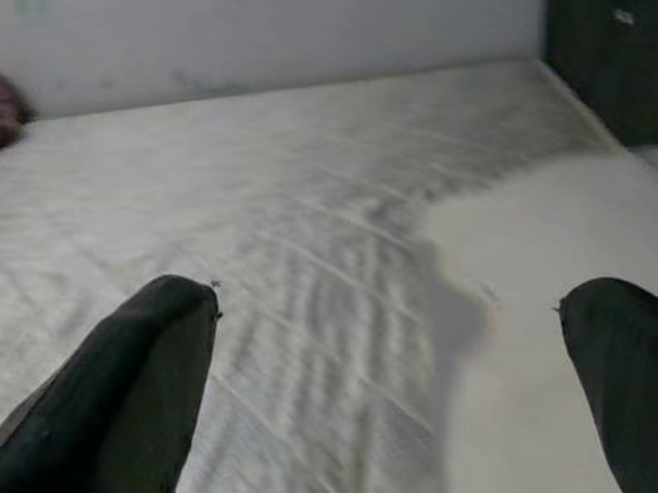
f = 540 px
Comparing pixel (607,338) and pixel (364,439), the smaller distance from the camera belongs to pixel (607,338).
From pixel (590,384) to pixel (364,439) it is 0.37 m.
Between pixel (24,125) and pixel (501,430), the distance is 1.42 m.
Weighing pixel (24,125) against pixel (652,206) for camera distance, the nearer is pixel (652,206).
Depth-wise, of pixel (590,384) and pixel (501,430), the nearer is pixel (590,384).
Seen from the camera, pixel (288,320) lies at a depth of 0.58 m.
